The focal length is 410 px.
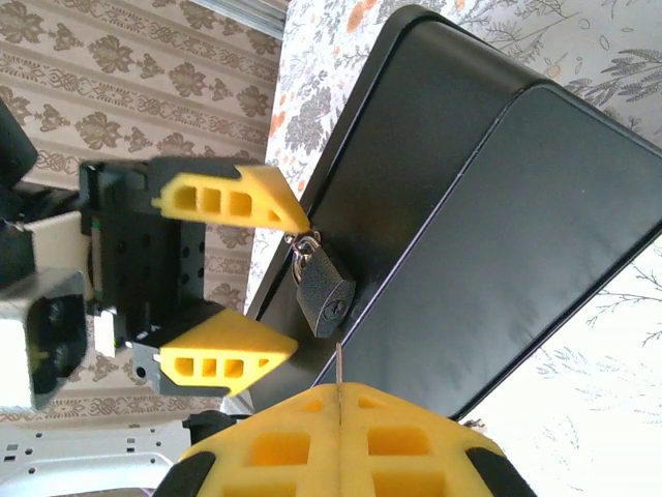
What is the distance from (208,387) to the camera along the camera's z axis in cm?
19.6

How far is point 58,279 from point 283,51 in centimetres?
75.8

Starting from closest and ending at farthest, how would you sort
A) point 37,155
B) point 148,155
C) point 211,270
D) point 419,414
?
point 419,414 < point 37,155 < point 148,155 < point 211,270

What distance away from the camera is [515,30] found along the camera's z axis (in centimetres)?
33.3

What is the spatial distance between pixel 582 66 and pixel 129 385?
0.826 metres

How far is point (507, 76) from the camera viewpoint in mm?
129

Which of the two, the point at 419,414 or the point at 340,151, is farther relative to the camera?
the point at 340,151

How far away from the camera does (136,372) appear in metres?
0.197

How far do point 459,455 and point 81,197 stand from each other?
187 mm

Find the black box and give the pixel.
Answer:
[465,206]

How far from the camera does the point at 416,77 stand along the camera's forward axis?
0.518ft

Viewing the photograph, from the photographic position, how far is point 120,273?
0.603 ft

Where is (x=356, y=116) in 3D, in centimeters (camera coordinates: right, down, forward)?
(1.0, -6.0, 18.4)

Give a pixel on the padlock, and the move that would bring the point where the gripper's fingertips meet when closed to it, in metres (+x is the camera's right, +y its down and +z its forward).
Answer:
[327, 292], offset (-0.004, -0.016, 0.082)

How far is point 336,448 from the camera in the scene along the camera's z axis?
0.207 feet

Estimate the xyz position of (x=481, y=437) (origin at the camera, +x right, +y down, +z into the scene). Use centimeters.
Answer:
(2.4, 3.1, 6.6)

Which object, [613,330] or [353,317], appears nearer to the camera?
[353,317]

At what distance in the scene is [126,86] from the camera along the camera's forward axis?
2.429 ft

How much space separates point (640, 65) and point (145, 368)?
1.104ft
